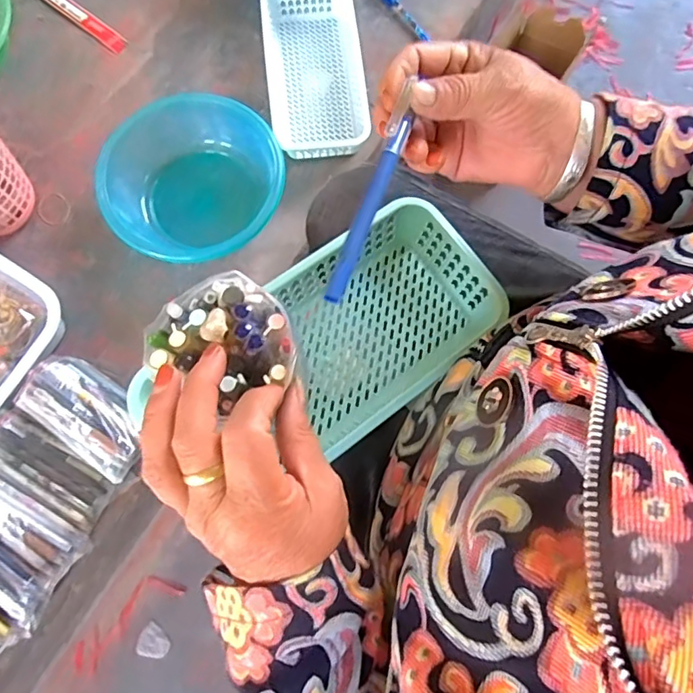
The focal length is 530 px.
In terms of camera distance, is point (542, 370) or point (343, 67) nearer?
point (542, 370)

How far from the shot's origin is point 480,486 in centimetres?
22.9

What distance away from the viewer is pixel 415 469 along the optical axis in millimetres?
349

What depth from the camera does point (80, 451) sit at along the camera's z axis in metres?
0.629

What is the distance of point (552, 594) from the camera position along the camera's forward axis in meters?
0.176

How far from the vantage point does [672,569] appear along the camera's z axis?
0.135 meters

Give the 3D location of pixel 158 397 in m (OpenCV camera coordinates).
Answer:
(-0.085, 0.023, 0.246)

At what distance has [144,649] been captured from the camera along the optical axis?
78.6 centimetres

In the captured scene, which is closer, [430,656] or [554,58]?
[430,656]

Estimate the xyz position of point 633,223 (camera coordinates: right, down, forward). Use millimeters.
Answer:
(180, -77, 323)

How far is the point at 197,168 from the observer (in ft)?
2.416

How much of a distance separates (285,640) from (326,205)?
1.128 feet

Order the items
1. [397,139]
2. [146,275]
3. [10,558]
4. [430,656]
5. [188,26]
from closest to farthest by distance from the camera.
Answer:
[430,656] → [397,139] → [10,558] → [146,275] → [188,26]

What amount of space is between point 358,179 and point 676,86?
2.977 ft

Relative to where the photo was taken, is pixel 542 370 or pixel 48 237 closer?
pixel 542 370

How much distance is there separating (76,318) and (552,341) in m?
0.647

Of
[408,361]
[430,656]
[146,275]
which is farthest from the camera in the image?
[146,275]

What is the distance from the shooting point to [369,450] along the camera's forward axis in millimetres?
408

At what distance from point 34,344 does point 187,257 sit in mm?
203

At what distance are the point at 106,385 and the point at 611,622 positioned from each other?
2.053 feet

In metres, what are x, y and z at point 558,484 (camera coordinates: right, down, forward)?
(0.082, 0.053, 0.206)

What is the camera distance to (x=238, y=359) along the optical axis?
27.9 cm

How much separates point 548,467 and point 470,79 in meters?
0.201
